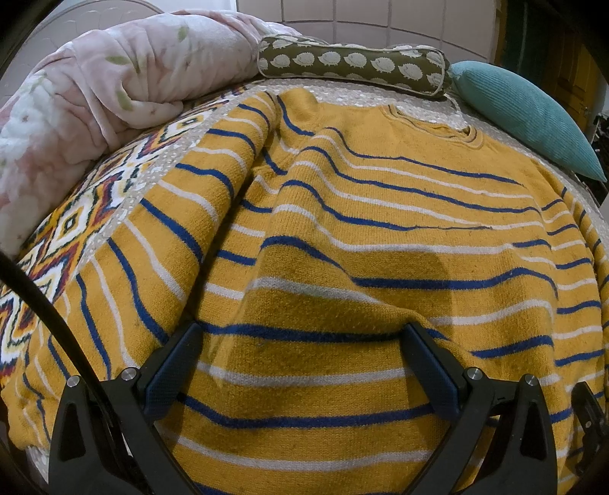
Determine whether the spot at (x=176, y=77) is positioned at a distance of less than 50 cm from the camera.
yes
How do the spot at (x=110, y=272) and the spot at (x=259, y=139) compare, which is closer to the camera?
spot at (x=110, y=272)
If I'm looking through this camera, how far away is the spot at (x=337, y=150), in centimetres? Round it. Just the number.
17
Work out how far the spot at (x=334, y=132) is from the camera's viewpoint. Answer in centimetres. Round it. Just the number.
17
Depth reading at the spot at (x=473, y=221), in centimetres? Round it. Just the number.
14
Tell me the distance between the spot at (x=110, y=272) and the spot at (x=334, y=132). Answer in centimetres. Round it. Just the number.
20
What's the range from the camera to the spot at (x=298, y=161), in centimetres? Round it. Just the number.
14
